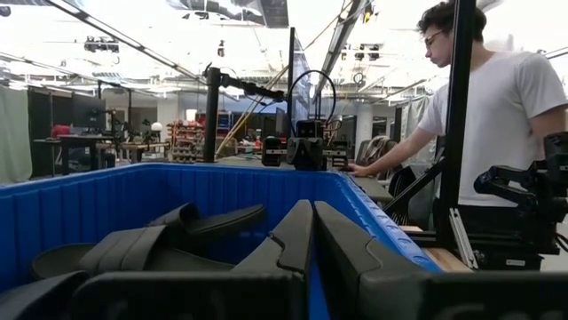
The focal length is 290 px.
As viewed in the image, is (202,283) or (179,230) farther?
(179,230)

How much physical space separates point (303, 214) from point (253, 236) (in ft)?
1.841

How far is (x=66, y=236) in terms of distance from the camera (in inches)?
16.06

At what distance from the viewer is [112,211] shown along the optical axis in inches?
19.99

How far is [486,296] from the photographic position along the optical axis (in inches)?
1.40

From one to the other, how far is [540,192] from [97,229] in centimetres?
102.5

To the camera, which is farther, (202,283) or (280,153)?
(280,153)

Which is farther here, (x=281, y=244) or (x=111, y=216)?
(x=111, y=216)

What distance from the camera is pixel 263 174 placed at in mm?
639

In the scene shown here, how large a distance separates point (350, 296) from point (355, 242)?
0.041 ft

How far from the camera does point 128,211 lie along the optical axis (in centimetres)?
55.5

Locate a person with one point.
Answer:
[488, 116]

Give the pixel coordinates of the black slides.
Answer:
(152, 244)

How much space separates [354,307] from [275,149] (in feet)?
1.932

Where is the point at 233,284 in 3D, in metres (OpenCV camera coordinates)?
(-0.006, 0.015, 0.035)

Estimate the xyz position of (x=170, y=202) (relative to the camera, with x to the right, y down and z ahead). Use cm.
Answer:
(-27.3, 9.3, 67.6)

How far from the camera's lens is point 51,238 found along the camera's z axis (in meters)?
0.385

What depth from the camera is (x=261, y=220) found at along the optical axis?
0.626 m

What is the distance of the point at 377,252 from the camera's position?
0.219 ft
